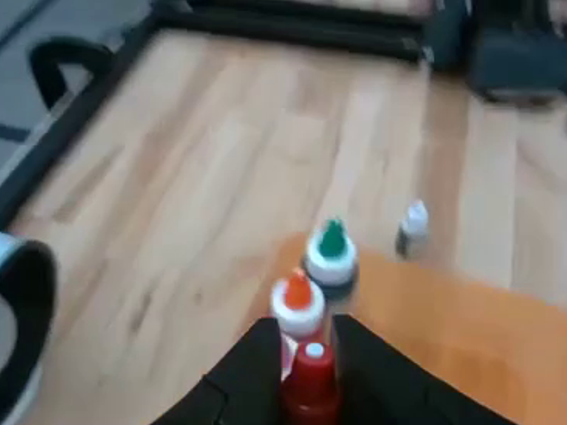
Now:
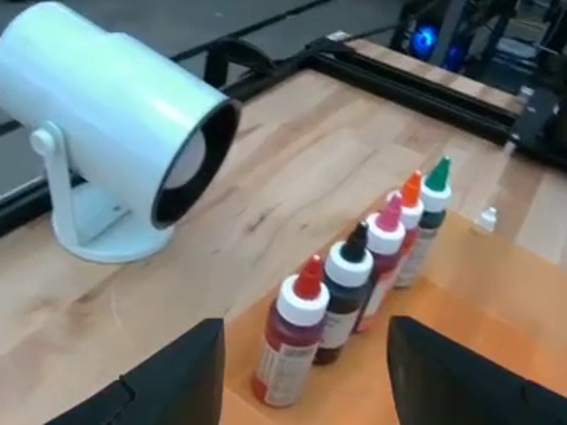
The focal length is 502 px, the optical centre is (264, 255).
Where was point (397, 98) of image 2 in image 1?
[278, 39]
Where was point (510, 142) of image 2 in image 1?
[424, 63]
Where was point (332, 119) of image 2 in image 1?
[206, 104]
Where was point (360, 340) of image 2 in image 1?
out of view
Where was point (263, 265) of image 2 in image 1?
[162, 373]
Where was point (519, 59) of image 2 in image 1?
out of view
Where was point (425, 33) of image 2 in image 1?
out of view
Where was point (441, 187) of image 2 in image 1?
[339, 252]
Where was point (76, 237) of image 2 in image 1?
out of view
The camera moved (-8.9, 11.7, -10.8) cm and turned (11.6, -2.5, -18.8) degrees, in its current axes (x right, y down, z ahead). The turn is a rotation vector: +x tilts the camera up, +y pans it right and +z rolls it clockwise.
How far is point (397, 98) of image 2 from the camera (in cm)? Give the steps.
Same point in image 1: (278, 39)
Lens distortion: small
Without the rotation = (278, 39) rotated by (-11.6, 2.5, 18.8) degrees = (347, 167)
Shift in y = 167 - 98 = 69 px
Pixels from centre = 167 - 255 = -88 px
Depth = (focal length * move down - pixels from centre * move ahead) / shift = (502 * 11.7 - (-88) * (-10.8)) / 69 = (5873.4 - 950.4) / 69 = 4923 / 69 = 71.3 cm
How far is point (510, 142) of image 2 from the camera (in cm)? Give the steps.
Same point in image 1: (424, 63)
Lens distortion: small
Without the rotation = (424, 63) rotated by (-11.6, 2.5, 18.8) degrees = (477, 231)
Shift in y = 231 - 142 = 89 px
Pixels from centre = 231 - 255 = -24 px
Depth = (focal length * move down - pixels from centre * move ahead) / shift = (502 * 11.7 - (-24) * (-10.8)) / 89 = (5873.4 - 259.2) / 89 = 5614.2 / 89 = 63.1 cm
